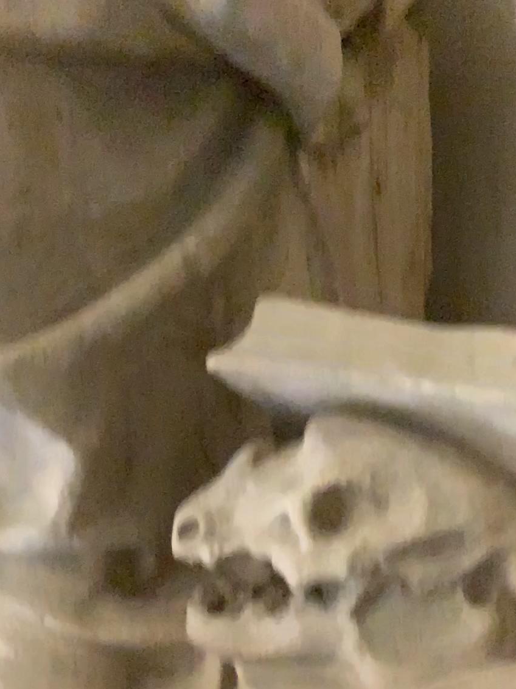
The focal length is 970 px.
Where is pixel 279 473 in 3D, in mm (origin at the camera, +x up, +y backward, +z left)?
(-140, -1052, -24)

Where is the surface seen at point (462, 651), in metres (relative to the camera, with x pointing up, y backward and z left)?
(-0.32, -0.99, -0.21)

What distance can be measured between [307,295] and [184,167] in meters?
0.29

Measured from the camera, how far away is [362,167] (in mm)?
1520

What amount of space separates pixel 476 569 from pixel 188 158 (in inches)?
24.3

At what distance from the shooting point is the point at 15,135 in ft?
3.54

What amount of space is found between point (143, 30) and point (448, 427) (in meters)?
0.56

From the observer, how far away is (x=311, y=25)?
124cm

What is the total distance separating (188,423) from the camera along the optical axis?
4.31 feet

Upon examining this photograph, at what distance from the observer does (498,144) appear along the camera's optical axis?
1.83m

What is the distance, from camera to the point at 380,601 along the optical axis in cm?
100

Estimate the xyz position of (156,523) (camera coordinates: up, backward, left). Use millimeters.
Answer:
(-231, -1250, 130)

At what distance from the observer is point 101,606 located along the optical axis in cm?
122

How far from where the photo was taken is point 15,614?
4.02 feet

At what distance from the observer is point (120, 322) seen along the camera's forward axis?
44.2 inches

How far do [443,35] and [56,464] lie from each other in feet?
4.16
